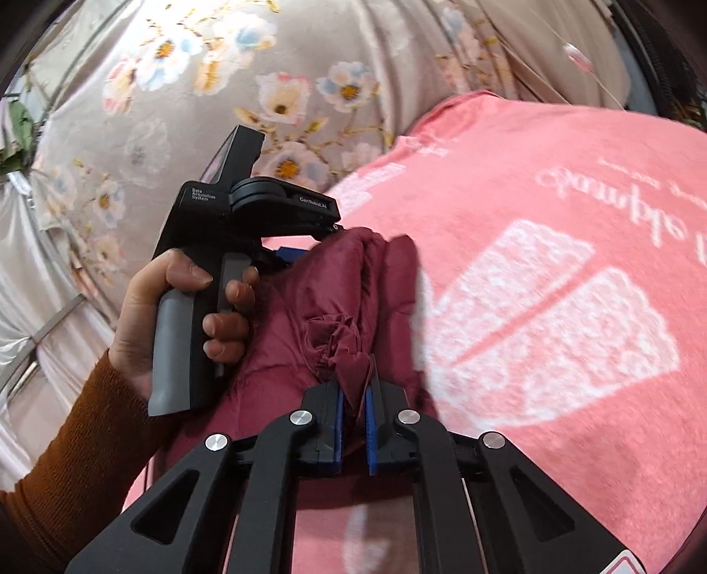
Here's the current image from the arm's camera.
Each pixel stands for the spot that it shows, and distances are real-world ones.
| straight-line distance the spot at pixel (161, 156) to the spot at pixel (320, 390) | 835 mm |
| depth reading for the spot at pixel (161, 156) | 562 mm |
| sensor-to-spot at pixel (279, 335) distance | 174 mm |
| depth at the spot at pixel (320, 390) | 100 mm |
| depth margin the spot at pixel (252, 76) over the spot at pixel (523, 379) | 408 mm |
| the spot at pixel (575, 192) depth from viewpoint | 188 mm |
